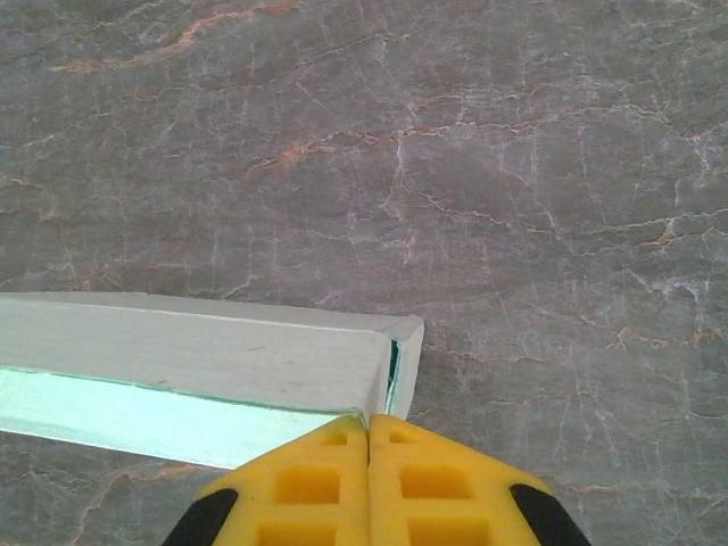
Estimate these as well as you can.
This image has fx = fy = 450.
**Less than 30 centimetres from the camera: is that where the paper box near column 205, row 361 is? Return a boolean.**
true

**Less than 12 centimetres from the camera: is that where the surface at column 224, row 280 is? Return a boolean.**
false

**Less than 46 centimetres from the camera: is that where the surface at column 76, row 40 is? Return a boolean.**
true

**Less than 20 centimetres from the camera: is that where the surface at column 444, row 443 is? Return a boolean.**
true

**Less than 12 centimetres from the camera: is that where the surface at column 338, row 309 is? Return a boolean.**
false

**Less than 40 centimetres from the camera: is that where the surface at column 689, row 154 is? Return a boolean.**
true

